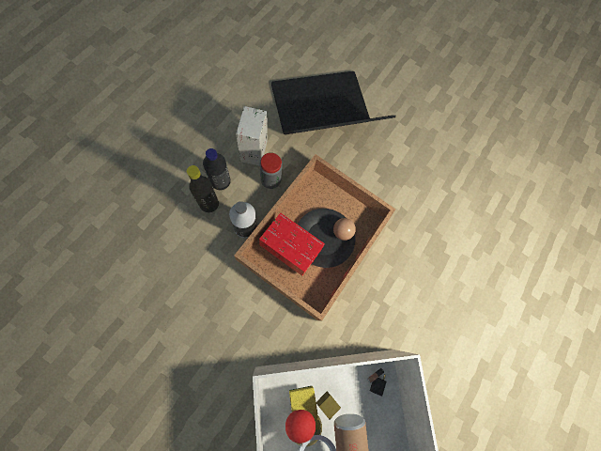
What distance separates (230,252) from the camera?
99.5cm

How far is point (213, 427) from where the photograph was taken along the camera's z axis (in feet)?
2.826

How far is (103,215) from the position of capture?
992 millimetres

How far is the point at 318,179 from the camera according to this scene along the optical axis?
108.6 centimetres

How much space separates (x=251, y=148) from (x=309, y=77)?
40.5 cm

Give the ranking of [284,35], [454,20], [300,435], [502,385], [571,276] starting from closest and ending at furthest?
[300,435] → [502,385] → [571,276] → [284,35] → [454,20]

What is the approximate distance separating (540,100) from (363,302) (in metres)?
1.058

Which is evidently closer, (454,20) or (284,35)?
(284,35)

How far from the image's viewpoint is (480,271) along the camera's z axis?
3.447ft

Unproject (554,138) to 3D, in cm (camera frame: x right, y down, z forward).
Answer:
(94.1, -32.2, 122.4)

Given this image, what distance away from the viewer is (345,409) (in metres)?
0.900

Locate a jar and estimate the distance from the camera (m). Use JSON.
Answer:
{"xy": [270, 170], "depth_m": 0.944}

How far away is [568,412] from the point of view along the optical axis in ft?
3.125

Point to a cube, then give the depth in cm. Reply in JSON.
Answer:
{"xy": [328, 405], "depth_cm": 80.4}

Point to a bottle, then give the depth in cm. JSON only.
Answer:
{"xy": [216, 169], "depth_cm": 92.3}

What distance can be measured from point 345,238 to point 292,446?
1.882 feet

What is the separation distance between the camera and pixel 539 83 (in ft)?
4.244

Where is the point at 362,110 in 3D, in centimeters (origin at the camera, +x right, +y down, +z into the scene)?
(22.1, -40.7, 116.8)

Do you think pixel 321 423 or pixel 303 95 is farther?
pixel 303 95

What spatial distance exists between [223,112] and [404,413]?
1078 mm
